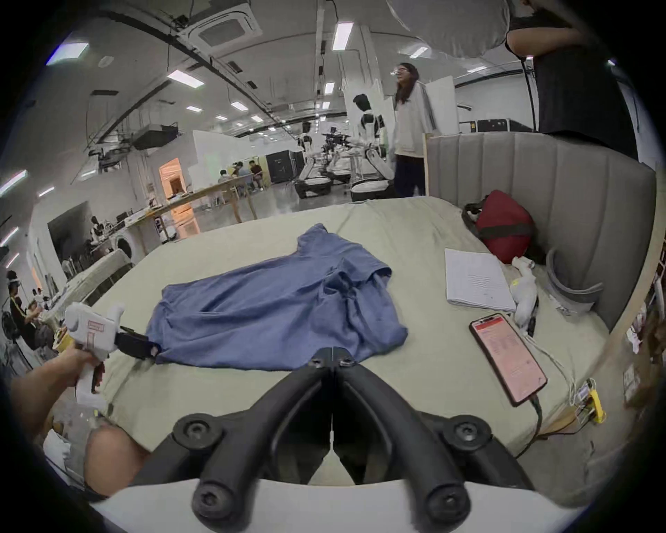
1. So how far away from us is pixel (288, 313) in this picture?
37.1 centimeters
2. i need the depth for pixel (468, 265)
41.0 centimeters
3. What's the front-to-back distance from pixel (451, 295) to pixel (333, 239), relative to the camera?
28.6 centimeters
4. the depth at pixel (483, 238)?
47.8 centimeters
